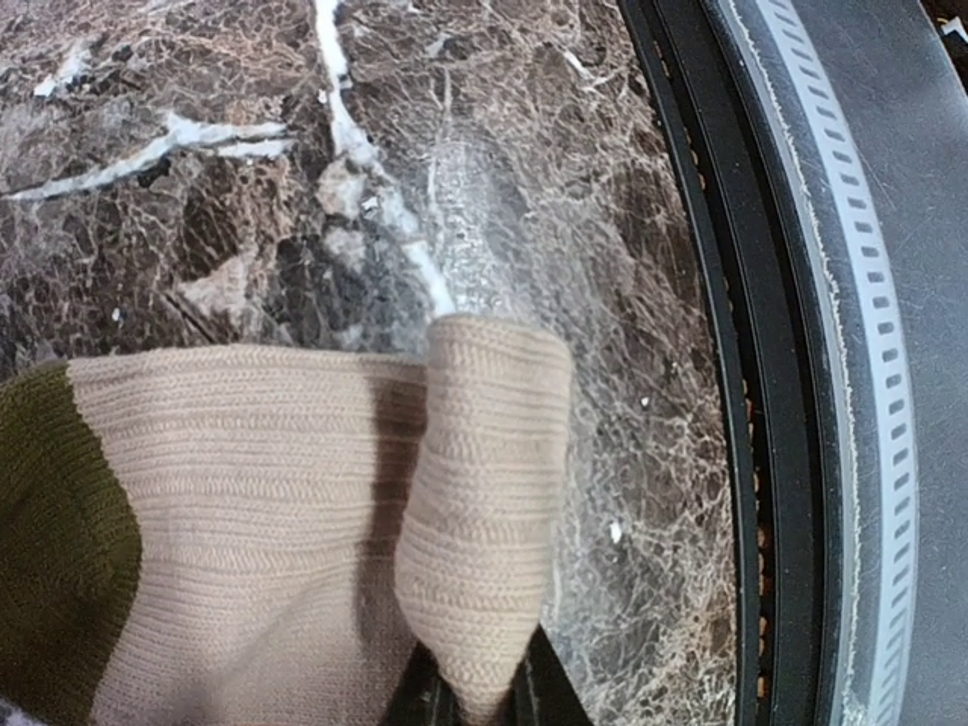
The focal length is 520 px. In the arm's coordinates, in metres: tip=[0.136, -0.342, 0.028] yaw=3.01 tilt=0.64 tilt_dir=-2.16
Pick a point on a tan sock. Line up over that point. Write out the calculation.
Tan sock: pixel (274, 501)
Where the gripper would land: (456, 609)
Error right in the image ≈ -0.037 m
Error up in the image ≈ 0.027 m
Image right, in the arm's axes = (cos(yaw), sin(yaw)) = (cos(3.01), sin(3.01)) = (-0.991, 0.131)
Image up, in the arm's axes = (-sin(yaw), cos(yaw)) = (-0.131, -0.991)
Move = error right · image right + error up · image up = -0.037 · (-0.991, 0.131) + 0.027 · (-0.131, -0.991) = (0.033, -0.032) m
Target = tip + move = (0.136, -0.342) + (0.033, -0.032) = (0.169, -0.374) m
Length of the move = √(0.033² + (-0.032)²) = 0.046 m
Lined up already (within 0.02 m)? 0.046 ≥ 0.02, so no
